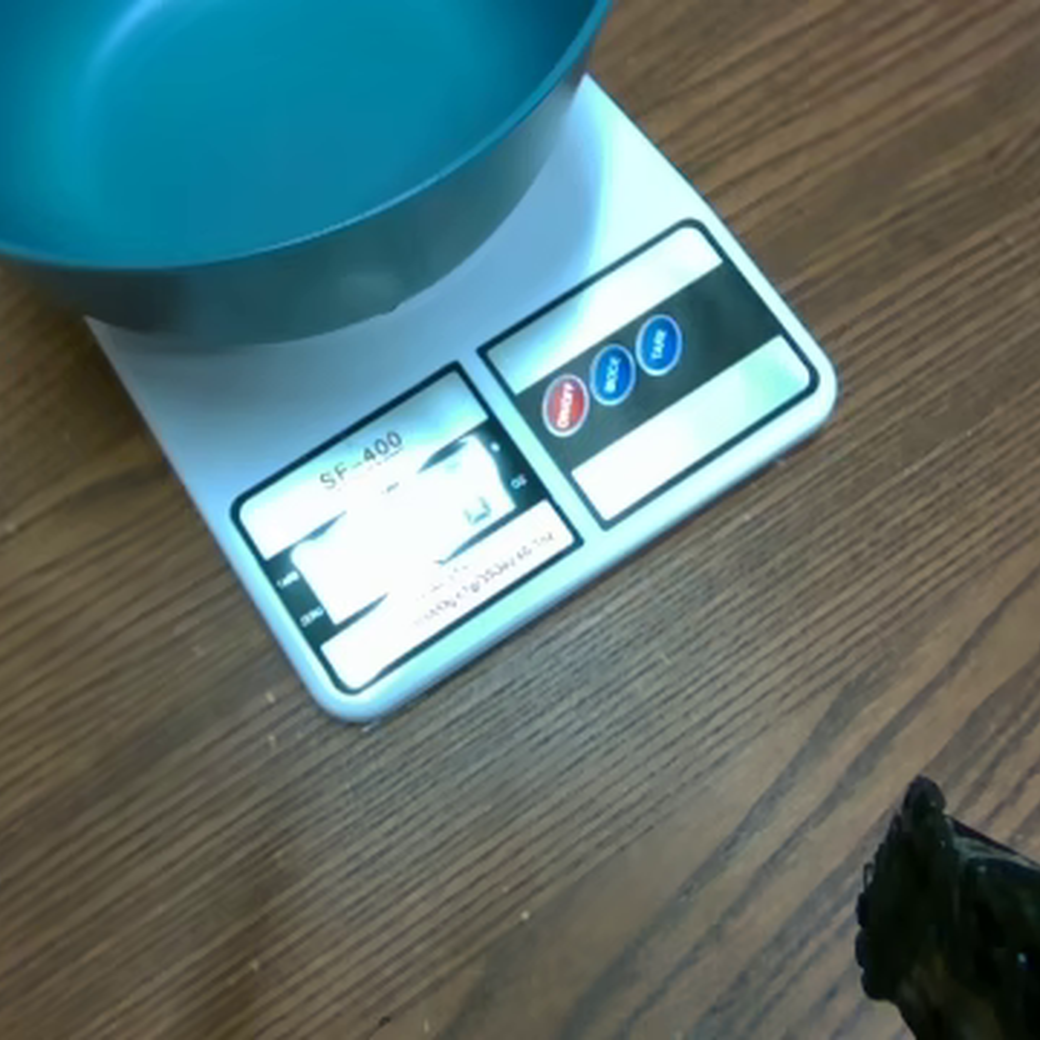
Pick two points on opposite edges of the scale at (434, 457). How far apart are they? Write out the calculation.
Actual size ≈ 15.1 cm
Edge pixels: (216, 536), (717, 220)
Size in pixels = sqrt((717 - 216)^2 + (536 - 220)^2) = 592 px
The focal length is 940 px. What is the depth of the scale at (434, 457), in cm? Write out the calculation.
Distance from the camera = focal length * actual size / size in pixels = 940 * 15.1 / 592 = 24.0 cm
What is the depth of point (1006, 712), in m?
0.221
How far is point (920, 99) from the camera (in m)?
0.275
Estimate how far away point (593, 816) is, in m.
0.220
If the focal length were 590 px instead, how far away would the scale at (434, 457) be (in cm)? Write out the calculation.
Distance from the camera = focal length * actual size / size in pixels = 590 * 15.1 / 592 = 15.0 cm
